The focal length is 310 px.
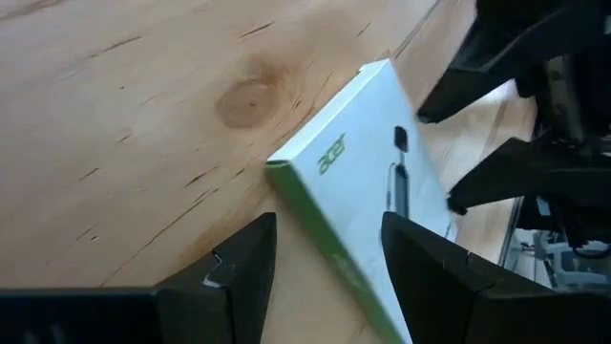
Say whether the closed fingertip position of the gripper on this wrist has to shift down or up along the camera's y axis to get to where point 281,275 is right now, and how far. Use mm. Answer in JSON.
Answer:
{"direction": "down", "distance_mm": 20}

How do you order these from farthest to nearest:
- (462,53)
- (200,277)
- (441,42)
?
(441,42) > (462,53) > (200,277)

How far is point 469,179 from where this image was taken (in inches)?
7.72

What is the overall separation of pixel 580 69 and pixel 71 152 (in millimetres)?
211

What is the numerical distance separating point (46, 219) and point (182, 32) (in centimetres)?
6.6

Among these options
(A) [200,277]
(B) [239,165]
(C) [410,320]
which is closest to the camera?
(A) [200,277]

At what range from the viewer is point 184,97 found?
0.323ft

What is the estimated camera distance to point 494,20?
0.17m

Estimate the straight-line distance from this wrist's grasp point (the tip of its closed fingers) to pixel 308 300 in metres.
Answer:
0.04

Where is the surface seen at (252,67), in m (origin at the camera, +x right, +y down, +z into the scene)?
(-0.021, -0.041, 0.117)

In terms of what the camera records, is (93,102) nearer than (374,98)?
Yes

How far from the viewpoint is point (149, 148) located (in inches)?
3.56

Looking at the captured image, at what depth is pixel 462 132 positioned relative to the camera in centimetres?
25.6

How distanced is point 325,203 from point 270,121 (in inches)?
1.50

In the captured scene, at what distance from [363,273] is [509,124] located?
0.31m

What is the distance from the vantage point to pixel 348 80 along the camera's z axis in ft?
0.51

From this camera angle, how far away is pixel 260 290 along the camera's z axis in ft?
0.28

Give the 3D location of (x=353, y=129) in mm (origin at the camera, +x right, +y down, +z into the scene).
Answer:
(20, -20, 135)

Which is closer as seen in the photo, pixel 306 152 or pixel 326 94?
pixel 306 152

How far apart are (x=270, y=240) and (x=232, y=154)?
0.114 feet

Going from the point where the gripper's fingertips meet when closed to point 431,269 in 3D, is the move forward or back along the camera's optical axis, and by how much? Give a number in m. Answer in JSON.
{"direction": "back", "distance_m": 0.038}

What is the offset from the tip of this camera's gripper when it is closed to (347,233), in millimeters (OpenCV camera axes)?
(6, 5, 17)

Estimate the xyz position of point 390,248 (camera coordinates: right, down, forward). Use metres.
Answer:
(0.026, 0.023, 0.096)

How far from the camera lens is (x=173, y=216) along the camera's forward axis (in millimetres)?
94

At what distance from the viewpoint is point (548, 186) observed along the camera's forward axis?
171 mm

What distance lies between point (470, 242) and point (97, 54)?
269 mm

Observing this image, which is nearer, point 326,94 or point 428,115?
point 326,94
